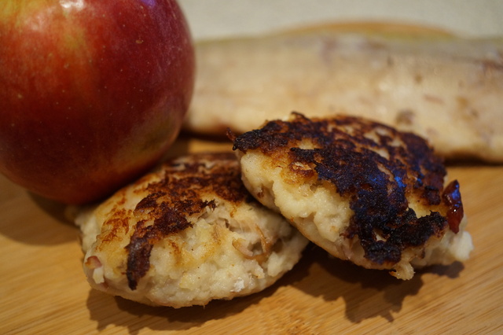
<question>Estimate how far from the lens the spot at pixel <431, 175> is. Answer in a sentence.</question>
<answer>Looking through the camera, the spot at pixel <431, 175> is about 22.6 cm away.</answer>
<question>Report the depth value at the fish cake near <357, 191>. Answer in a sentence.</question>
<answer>The fish cake near <357, 191> appears at a camera distance of 20.2 cm.</answer>
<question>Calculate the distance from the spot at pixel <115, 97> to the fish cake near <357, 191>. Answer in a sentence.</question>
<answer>A straight line from the spot at pixel <115, 97> to the fish cake near <357, 191> would be 8.1 cm long.</answer>
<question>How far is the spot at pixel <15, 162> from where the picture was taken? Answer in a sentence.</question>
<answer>From the viewpoint of this photo, the spot at pixel <15, 162> is 21.5 cm away.</answer>
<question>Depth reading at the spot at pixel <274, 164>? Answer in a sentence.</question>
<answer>In this image, the depth of the spot at pixel <274, 164> is roughly 20.6 cm.</answer>
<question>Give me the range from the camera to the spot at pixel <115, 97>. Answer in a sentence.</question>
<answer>The depth at the spot at pixel <115, 97> is 21.0 cm.</answer>
